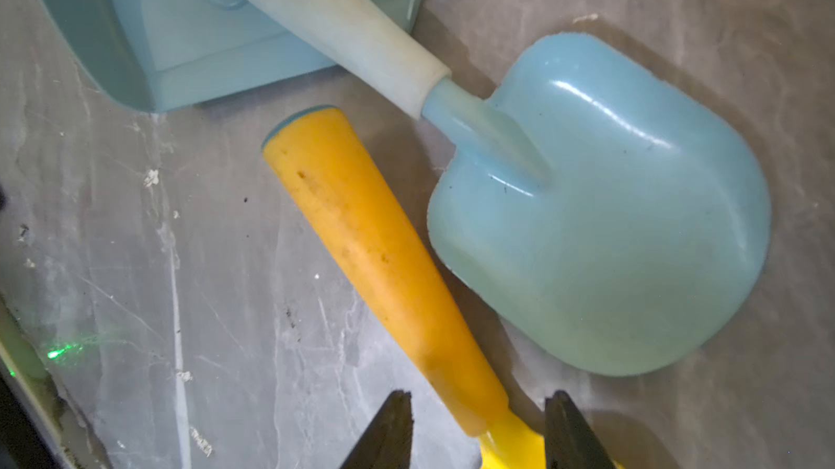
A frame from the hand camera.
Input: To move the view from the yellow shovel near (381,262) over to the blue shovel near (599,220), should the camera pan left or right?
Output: right
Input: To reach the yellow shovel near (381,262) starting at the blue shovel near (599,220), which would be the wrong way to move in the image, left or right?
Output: right
